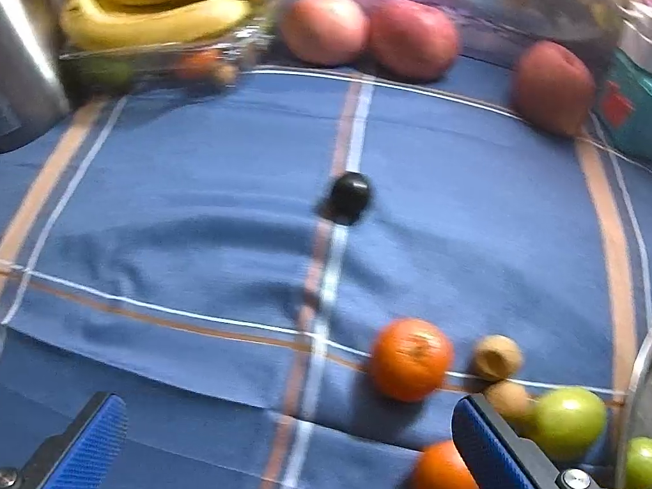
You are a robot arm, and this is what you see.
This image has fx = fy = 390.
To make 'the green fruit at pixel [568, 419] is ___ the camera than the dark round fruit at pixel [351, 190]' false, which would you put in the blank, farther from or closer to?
farther from

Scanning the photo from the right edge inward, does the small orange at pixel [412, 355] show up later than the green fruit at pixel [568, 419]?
yes

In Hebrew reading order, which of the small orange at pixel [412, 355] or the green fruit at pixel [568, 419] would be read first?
the green fruit

